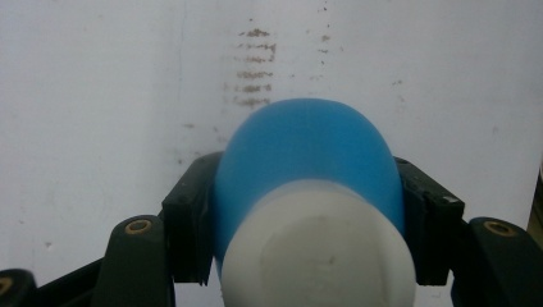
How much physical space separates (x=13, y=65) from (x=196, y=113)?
0.550 feet

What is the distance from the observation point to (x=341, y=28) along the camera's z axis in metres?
0.221

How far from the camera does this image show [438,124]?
22.3 centimetres

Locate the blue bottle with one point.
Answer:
(307, 147)

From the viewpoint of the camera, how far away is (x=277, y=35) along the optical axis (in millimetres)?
225

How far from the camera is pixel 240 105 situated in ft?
0.759

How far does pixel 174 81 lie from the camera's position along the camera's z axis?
9.17 inches

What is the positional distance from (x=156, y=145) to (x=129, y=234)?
18.6 centimetres

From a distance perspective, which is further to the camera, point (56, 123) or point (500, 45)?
point (56, 123)

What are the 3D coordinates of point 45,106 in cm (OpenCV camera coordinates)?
(-19.9, -4.1, 24.2)

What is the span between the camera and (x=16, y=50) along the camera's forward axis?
24.0 centimetres

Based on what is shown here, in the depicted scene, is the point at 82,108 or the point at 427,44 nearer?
the point at 427,44

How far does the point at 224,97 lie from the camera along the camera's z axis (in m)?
0.232

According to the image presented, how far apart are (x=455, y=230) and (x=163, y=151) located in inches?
8.64

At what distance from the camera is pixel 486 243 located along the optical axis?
6.2cm

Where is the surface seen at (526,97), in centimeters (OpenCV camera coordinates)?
(20.1, -4.4, 21.8)

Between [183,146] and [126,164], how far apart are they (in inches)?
2.15
